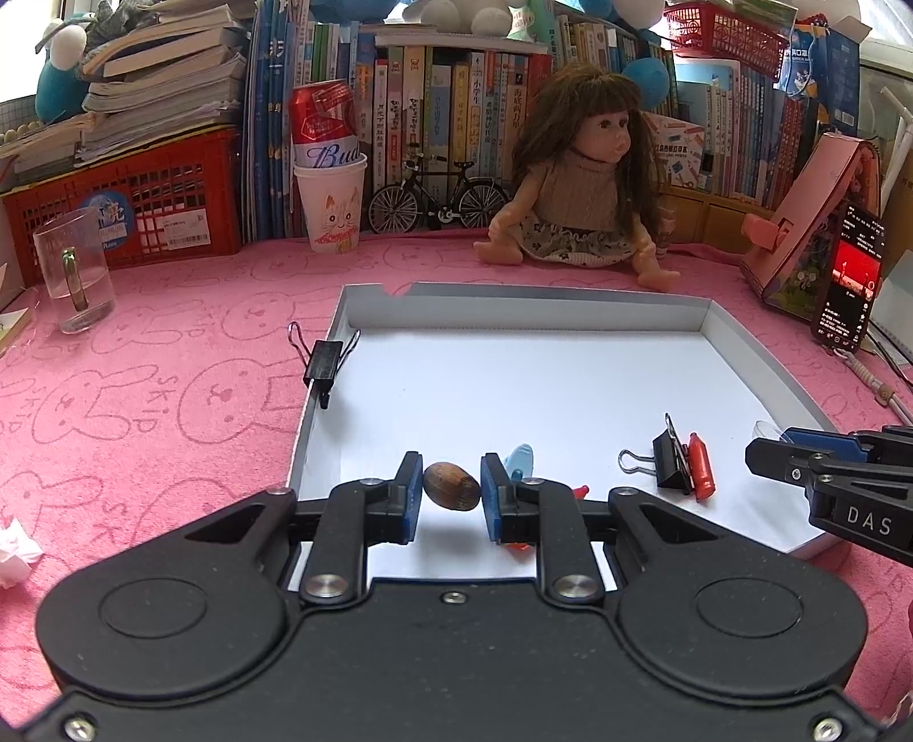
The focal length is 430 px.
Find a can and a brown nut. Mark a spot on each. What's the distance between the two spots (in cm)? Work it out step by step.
Can: pixel (321, 109), depth ~ 33.8 cm
Brown nut: pixel (451, 488), depth ~ 14.9 cm
Difference across the image ~ 30.9 cm
Depth difference = 33.8 - 14.9 = 18.9 cm
Distance = sqrt(difference across the image**2 + depth difference**2) = sqrt(30.9**2 + 18.9**2) = 36.2 cm
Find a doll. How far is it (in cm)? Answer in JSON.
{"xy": [585, 207], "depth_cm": 42.8}
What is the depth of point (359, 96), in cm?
42.2
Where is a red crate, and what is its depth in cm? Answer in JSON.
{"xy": [192, 173], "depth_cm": 38.0}
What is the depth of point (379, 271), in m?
0.408
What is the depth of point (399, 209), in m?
0.483
